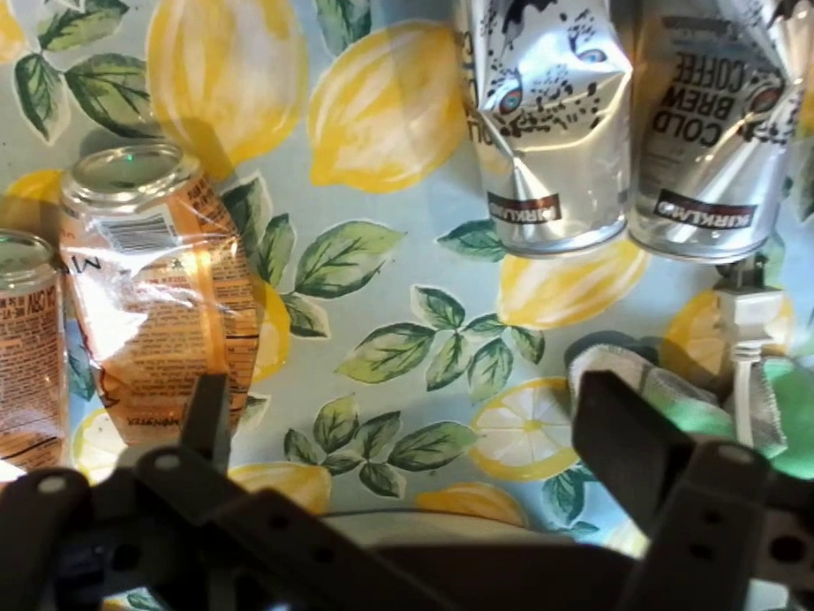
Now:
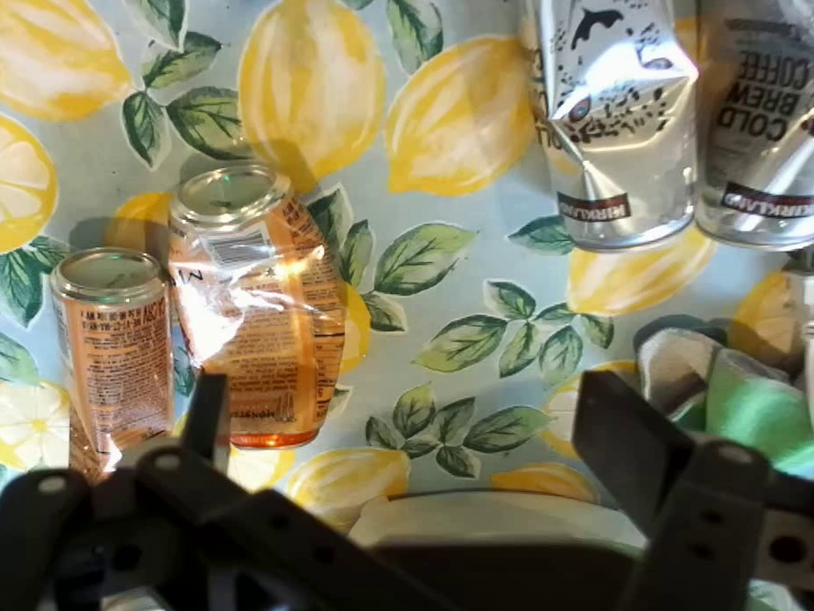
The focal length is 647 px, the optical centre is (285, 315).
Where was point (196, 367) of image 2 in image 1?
[96, 368]
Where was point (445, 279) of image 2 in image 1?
[370, 282]
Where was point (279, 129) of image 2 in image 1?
[192, 107]
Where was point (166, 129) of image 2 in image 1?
[64, 98]
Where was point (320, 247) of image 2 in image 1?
[232, 238]
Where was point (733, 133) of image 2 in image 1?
[667, 139]
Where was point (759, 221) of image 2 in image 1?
[692, 231]
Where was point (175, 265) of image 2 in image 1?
[68, 250]
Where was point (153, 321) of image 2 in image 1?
[40, 313]
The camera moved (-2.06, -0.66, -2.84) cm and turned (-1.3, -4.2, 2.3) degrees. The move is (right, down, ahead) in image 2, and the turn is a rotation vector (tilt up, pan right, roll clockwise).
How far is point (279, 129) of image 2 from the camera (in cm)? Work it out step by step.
In image 1: (192, 107)
Lens distortion: small
With the camera's turn undone = (192, 107) rotated by (1.3, 4.2, -2.3) degrees = (231, 95)
Disparity in x = 231 - 279 = -48 px
Pixels from centre = 231 - 285 = -54 px
Depth = (focal length * move right - pixels from centre * move ahead) / disparity = (647 * (-2.06) - (-54) * (-2.84)) / (-48) = (-1332.82 - 153.36) / (-48) = -1486.18 / (-48) = 31.0 cm
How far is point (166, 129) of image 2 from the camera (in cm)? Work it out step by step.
In image 1: (64, 98)
Lens distortion: small
With the camera's turn undone = (64, 98) rotated by (1.3, 4.2, -2.3) degrees = (106, 95)
Disparity in x = 106 - 166 = -60 px
Pixels from centre = 106 - 285 = -179 px
Depth = (focal length * move right - pixels from centre * move ahead) / disparity = (647 * (-2.06) - (-179) * (-2.84)) / (-60) = (-1332.82 - 508.36) / (-60) = -1841.18 / (-60) = 30.7 cm
